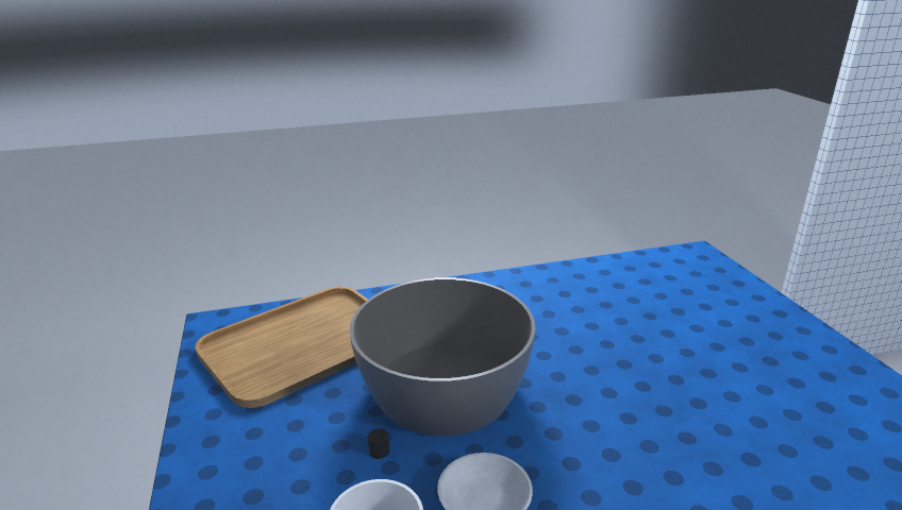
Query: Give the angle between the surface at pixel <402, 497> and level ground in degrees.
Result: 83°
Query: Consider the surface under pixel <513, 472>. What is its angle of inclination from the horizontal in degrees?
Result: 54°
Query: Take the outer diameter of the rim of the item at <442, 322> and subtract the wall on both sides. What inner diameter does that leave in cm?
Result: 22.2 cm
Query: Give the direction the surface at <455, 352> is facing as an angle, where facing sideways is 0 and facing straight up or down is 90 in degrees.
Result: 89°
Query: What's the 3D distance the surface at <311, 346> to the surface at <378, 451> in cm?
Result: 25.0 cm
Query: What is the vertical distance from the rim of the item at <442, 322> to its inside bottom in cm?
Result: 9.7 cm
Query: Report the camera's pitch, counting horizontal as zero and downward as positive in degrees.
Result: 27°
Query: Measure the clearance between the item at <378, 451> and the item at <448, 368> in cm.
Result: 2.3 cm
